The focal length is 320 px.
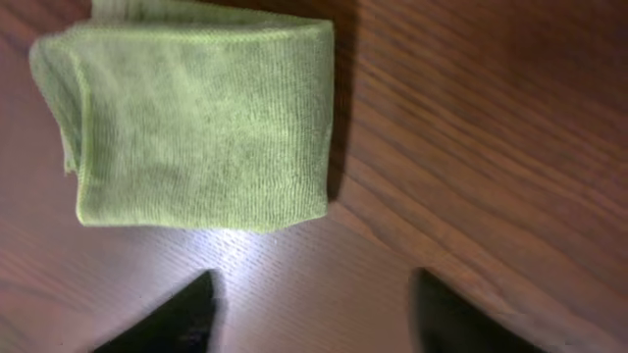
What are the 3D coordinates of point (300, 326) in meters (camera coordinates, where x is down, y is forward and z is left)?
(0.111, 0.234, 0.008)

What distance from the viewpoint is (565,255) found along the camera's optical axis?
0.615 ft

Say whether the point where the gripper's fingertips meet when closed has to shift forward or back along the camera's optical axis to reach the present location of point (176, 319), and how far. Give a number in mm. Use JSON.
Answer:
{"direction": "back", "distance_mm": 30}

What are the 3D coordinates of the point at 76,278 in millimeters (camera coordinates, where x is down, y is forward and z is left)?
(84, 254, 189)

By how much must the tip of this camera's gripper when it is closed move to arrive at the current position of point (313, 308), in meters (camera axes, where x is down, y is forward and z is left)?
(0.060, 0.132, -0.002)

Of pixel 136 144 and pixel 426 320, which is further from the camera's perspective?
pixel 136 144

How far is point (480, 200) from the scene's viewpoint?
0.18m

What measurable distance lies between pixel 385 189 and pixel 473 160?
0.05 metres

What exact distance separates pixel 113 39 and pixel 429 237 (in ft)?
0.67

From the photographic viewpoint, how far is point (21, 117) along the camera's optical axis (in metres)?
0.21

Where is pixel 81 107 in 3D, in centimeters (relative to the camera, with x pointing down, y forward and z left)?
(-3.8, 17.4, 12.7)

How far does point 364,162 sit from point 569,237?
12.7 cm

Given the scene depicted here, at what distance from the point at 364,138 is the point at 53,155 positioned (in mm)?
214

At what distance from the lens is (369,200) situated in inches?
7.69

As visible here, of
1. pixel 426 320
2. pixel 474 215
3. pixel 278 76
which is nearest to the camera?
pixel 426 320

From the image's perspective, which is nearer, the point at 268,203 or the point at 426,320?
the point at 426,320

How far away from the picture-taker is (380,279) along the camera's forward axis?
0.21m

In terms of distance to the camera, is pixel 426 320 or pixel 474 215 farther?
pixel 474 215

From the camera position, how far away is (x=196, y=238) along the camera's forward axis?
0.22 metres

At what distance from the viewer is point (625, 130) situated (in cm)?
16.3

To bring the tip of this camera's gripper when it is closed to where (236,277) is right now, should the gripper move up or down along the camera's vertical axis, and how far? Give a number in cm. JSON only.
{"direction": "down", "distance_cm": 3.9}

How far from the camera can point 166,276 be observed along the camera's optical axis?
0.24 m

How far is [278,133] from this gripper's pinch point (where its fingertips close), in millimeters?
81

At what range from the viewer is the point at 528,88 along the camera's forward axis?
16.3cm

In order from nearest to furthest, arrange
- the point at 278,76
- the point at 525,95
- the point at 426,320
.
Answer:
the point at 426,320, the point at 278,76, the point at 525,95

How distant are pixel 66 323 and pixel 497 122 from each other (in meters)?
0.36

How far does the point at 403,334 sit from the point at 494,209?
0.11m
